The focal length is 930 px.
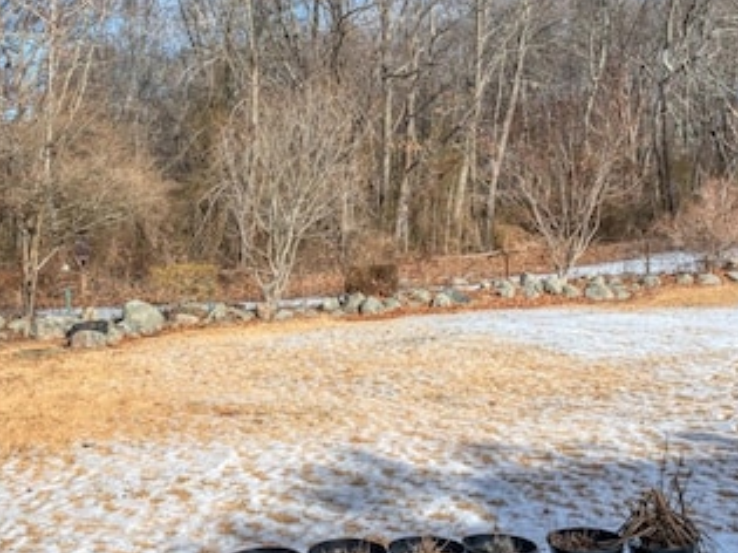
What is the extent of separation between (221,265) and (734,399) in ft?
42.6

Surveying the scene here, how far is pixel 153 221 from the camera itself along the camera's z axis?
1936 cm

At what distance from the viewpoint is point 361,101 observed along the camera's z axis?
23.8m

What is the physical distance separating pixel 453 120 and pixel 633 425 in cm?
1961

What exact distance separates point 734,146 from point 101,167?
21414mm

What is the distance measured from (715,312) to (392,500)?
989cm

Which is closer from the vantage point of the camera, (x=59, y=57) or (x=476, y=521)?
(x=476, y=521)

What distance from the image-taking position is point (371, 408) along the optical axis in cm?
867

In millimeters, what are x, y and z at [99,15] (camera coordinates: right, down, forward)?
(-6278, -6080, 20962)

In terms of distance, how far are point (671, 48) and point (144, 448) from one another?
2700 centimetres

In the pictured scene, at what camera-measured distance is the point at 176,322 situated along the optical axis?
46.9 feet

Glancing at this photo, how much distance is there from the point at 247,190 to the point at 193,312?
85.0 inches

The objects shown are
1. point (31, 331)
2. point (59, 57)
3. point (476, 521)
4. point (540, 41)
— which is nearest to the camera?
point (476, 521)

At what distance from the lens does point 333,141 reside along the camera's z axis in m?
15.1

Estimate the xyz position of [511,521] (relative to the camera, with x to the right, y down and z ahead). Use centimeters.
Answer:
(82, 139, 550)

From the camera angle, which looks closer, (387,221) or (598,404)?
(598,404)

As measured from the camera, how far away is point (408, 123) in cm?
2469

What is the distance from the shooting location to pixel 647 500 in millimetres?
4387

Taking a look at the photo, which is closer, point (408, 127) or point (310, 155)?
point (310, 155)

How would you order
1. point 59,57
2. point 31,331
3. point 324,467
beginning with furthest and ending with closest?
point 59,57 > point 31,331 > point 324,467

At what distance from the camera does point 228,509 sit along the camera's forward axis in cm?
585

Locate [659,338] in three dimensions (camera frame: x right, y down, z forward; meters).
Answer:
(3.75, 0.78, 12.24)

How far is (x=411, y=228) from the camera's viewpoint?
24266 mm
